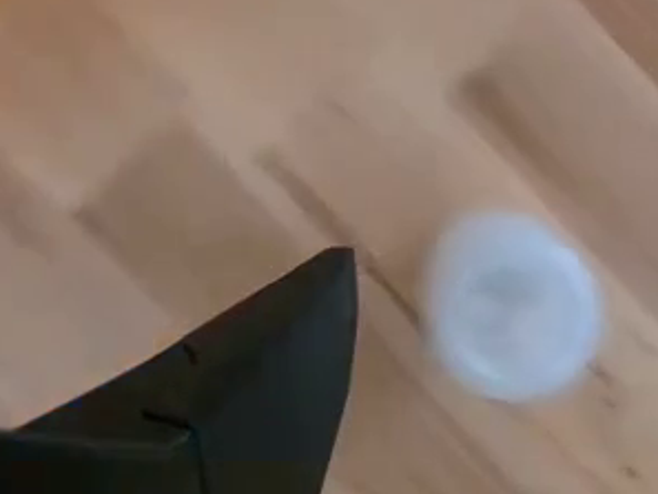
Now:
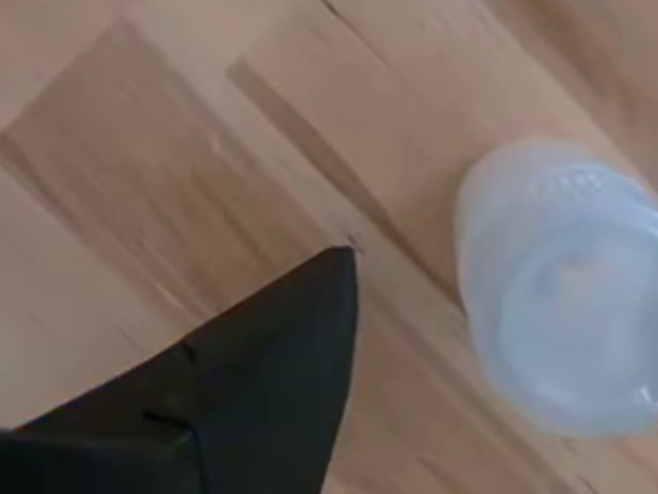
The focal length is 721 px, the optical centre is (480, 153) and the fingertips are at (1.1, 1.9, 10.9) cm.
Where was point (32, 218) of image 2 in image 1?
[102, 270]
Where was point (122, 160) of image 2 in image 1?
[175, 225]
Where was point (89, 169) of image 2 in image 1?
[149, 232]
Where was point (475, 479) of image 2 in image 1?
[449, 488]
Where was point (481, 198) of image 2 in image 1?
[450, 252]
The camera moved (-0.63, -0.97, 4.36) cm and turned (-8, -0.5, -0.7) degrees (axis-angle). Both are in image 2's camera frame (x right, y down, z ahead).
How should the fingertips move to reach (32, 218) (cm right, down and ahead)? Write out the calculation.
Same point in image 1: (102, 270)
Lens distortion: small
Without the rotation = (102, 270) rotated by (8, 0.5, 0.7) degrees = (114, 164)
Shift in x = 114 - 32 = 82 px
Pixels from centre = 114 - 480 = -366 px
Depth = (focal length * move right - pixels from centre * move ahead) / shift = (721 * (-0.63) - (-366) * 4.36) / 82 = (-454.23 - (-1595.76)) / 82 = 1141.53 / 82 = 13.9 cm
Right of the camera = (x - centre x) * depth / focal length = (32 - 480) * 13.9 / 721 = -8.6 cm
Down from the camera = (y - centre y) * depth / focal length = (218 - 153) * 13.9 / 721 = 1.3 cm
From the fingertips = (right, down, depth) - fingertips = (-8.6, 1.3, 13.9) - (1.1, 1.9, 10.9) = (-9.7, -0.6, 3.0) cm
Between the fingers? no
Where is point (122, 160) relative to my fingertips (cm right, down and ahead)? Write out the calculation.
Same point in image 1: (175, 225)
Lens distortion: small
Without the rotation = (175, 225) rotated by (8, 0.5, 0.7) degrees = (183, 120)
Shift in x = 183 - 122 = 61 px
Pixels from centre = 183 - 480 = -297 px
Depth = (focal length * move right - pixels from centre * move ahead) / shift = (721 * (-0.63) - (-297) * 4.36) / 61 = (-454.23 - (-1294.92)) / 61 = 840.69 / 61 = 13.8 cm
Right of the camera = (x - centre x) * depth / focal length = (122 - 480) * 13.8 / 721 = -6.9 cm
Down from the camera = (y - centre y) * depth / focal length = (160 - 153) * 13.8 / 721 = 0.1 cm
From the fingertips = (right, down, depth) - fingertips = (-6.9, 0.1, 13.8) - (1.1, 1.9, 10.9) = (-8.0, -1.8, 2.9) cm
Between the fingers? no
